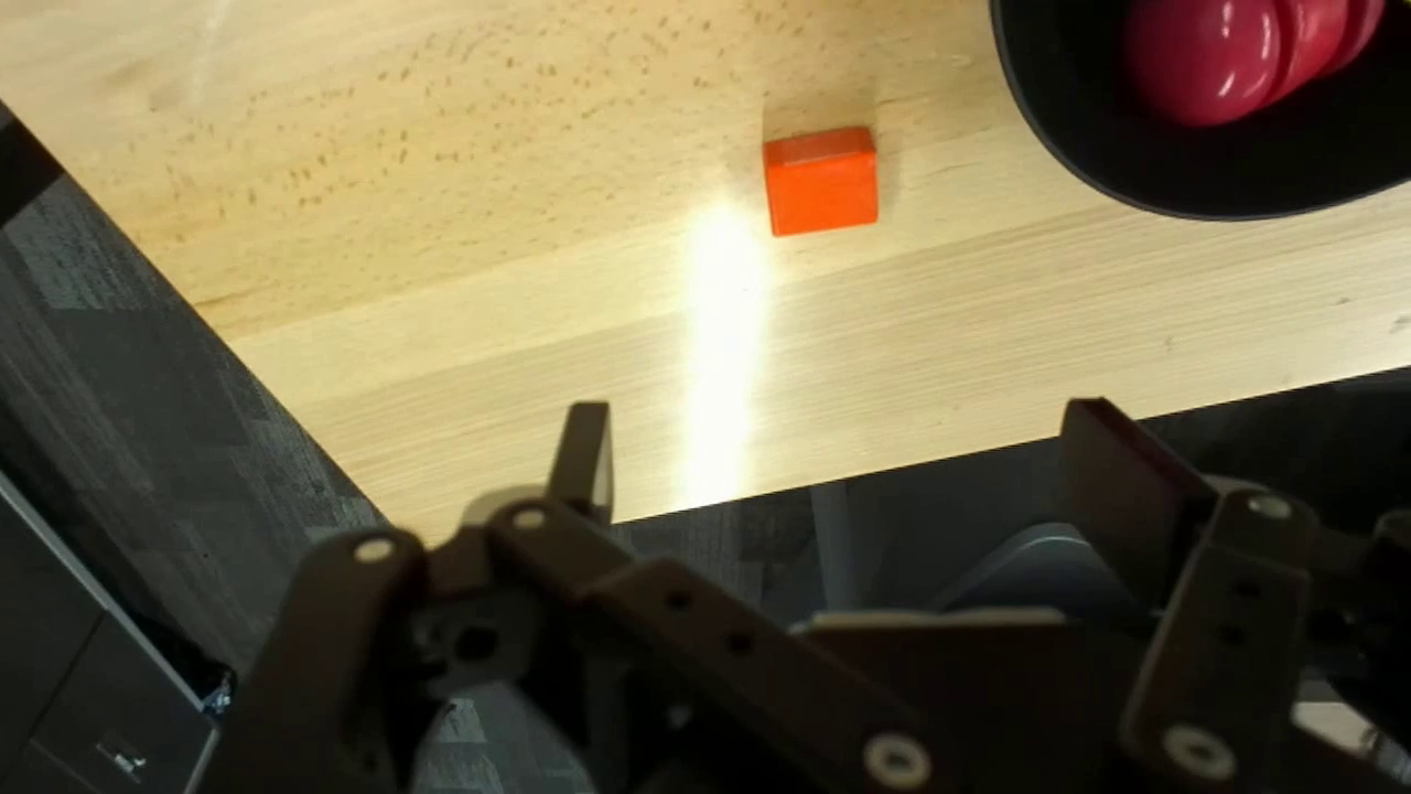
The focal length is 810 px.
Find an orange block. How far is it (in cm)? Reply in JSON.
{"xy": [820, 167], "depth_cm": 26.9}
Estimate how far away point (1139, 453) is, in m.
0.134
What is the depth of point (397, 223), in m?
0.305
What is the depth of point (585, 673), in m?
0.099
